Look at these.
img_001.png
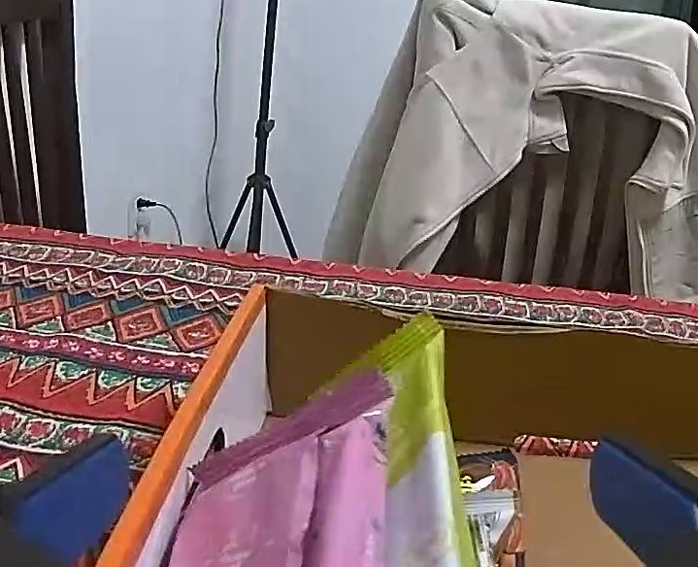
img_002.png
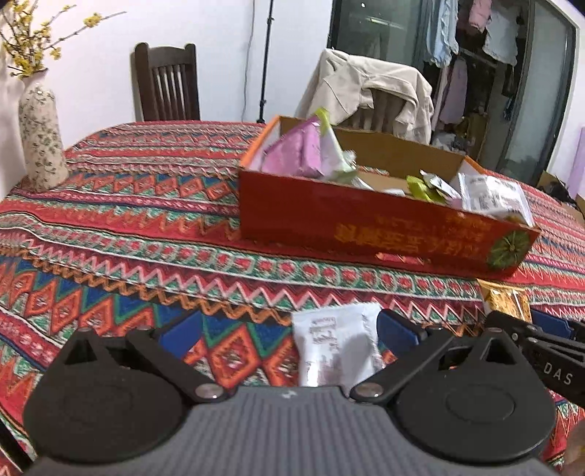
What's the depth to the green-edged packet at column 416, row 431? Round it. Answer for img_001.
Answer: 8 inches.
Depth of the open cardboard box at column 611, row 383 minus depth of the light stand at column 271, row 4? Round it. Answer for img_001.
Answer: -49 inches.
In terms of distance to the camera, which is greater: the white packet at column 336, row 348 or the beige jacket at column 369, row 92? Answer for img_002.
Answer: The beige jacket.
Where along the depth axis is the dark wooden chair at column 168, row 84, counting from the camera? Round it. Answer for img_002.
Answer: 30 inches.
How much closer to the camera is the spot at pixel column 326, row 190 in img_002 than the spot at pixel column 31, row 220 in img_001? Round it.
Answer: 28 inches.
